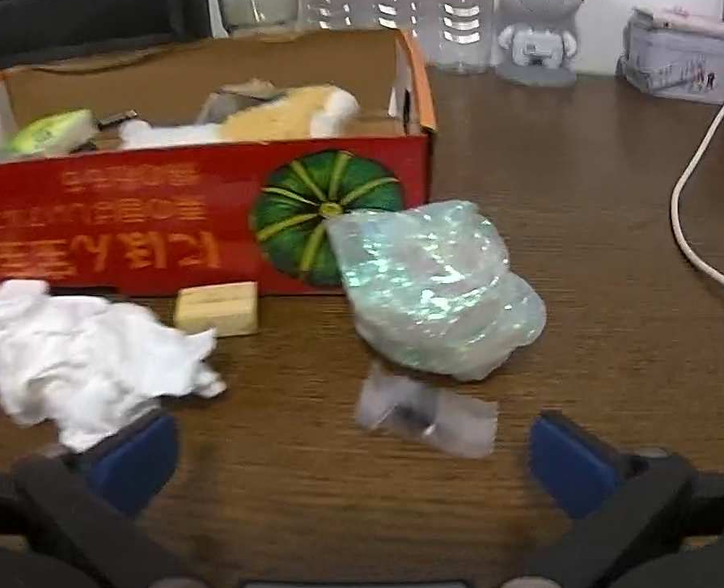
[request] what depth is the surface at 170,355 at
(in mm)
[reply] 196 mm
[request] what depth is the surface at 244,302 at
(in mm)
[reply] 234 mm
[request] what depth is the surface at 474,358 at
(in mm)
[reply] 187 mm
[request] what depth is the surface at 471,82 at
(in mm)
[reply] 545 mm
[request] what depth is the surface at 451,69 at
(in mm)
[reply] 582 mm
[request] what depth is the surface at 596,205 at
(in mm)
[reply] 322 mm
